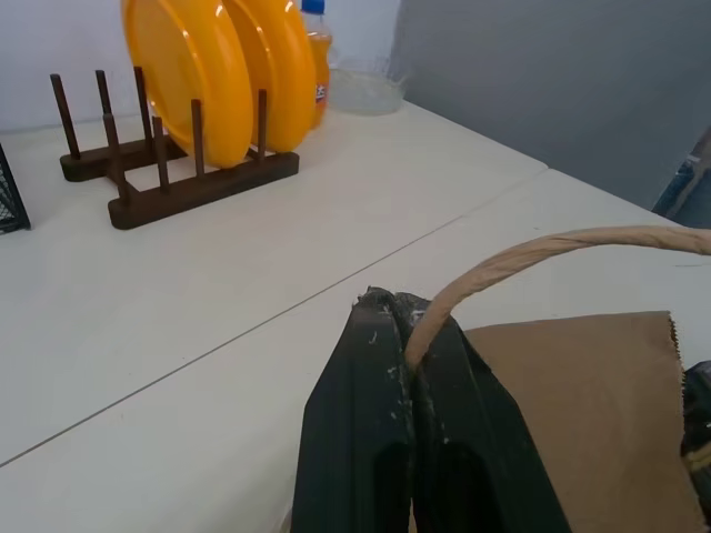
Am I right that the spot at (98, 505) is closer to the camera than the spot at (102, 420), or not? (yes/no) -> Yes.
Is the distance from the camera to the spot at (148, 114) greater than the distance to the spot at (143, 399)? (yes/no) -> Yes.
Measure the spot at (261, 77) to the spot at (143, 399), straight line. Answer in a sentence. -> The 3D distance between the spot at (261, 77) and the spot at (143, 399) comes to 30.0 cm.
How far off is the spot at (79, 185) from whoever took this picture? Answer in a sentence. -> The spot at (79, 185) sits 41.7 cm from the camera.
What depth does the camera see the spot at (261, 77) at? Answer in a sentence. -> Along the camera's viewing axis, the spot at (261, 77) is 40.6 cm out.
Taking depth into account, what's the distance between the spot at (102, 420) and the spot at (79, 185)? Answer in a sentence. -> distance from the spot at (102, 420) to the spot at (79, 185) is roughly 27.2 cm
